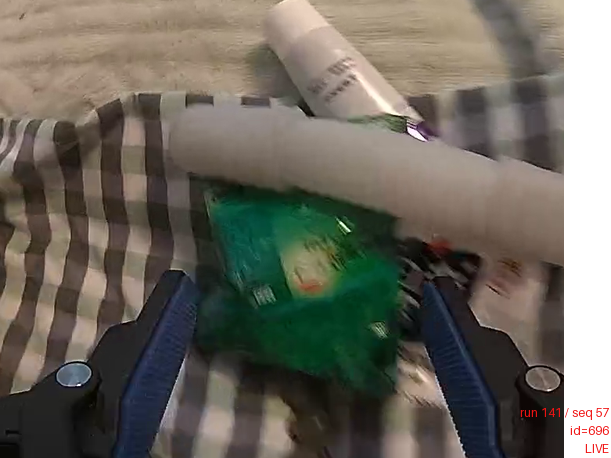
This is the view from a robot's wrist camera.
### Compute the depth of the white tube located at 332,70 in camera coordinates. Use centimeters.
13.9 cm.

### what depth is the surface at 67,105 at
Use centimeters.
16.6 cm.

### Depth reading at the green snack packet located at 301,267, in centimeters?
12.4 cm.

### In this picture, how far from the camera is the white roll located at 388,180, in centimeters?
12.0 cm.

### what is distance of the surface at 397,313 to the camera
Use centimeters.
13.1 cm.

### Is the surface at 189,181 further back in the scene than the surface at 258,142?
Yes.

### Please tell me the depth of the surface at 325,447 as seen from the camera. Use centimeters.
13.1 cm.

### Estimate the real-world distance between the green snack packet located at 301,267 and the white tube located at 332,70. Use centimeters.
6.0 cm.

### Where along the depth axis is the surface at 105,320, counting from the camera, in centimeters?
16.0 cm.

